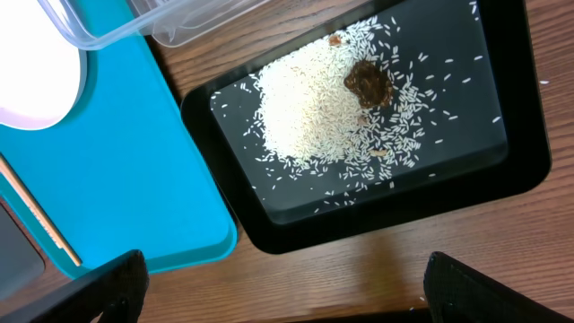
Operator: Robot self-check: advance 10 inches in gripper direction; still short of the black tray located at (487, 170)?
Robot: no
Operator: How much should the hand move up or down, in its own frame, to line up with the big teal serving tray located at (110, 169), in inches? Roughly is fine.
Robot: 3 inches down
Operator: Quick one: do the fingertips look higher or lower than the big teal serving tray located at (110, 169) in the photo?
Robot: lower
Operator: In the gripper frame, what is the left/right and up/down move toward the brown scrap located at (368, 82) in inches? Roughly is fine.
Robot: 3 inches to the right, then 1 inch up
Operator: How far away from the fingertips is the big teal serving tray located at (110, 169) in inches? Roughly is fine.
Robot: 13 inches
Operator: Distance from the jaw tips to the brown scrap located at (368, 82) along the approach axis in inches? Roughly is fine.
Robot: 7 inches
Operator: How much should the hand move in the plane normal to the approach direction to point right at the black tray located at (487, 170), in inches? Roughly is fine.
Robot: 7 inches to the right; 2 inches down
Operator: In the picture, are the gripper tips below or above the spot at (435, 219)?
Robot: below
